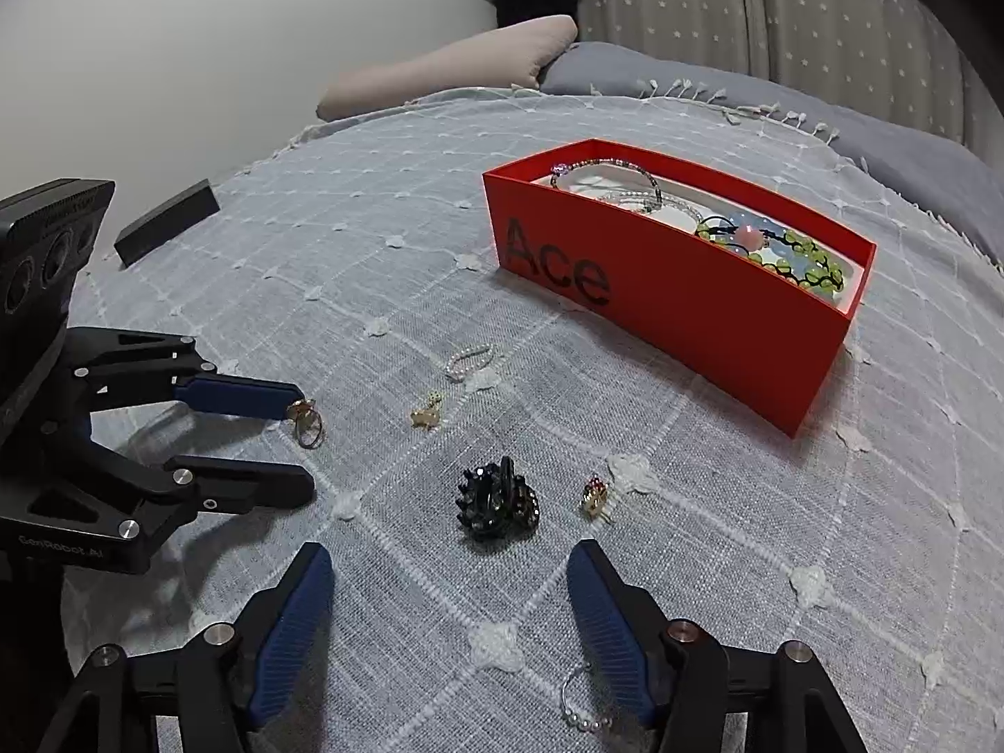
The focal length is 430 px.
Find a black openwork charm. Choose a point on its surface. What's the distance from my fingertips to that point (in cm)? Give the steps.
Where the fingertips would meet: at (454, 556), depth ≈ 12.9 cm
Black openwork charm: at (497, 501), depth ≈ 12.2 cm
Ahead = object depth - fingertip depth = 12.2 - 12.9 = -0.7 cm
Right of the fingertips ≈ 1.2 cm
Down from the fingertips ≈ -1.8 cm
Distance = sqrt(ahead^2 + right^2 + down^2) = sqrt((-0.7)^2 + 1.2^2 + (-1.8)^2) = 2.3 cm
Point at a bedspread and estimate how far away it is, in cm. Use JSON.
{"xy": [344, 267], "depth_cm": 26.0}
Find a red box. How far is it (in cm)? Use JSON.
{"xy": [682, 292], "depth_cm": 13.5}
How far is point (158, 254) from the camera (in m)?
0.468
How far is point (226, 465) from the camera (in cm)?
13.1
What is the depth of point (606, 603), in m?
0.087
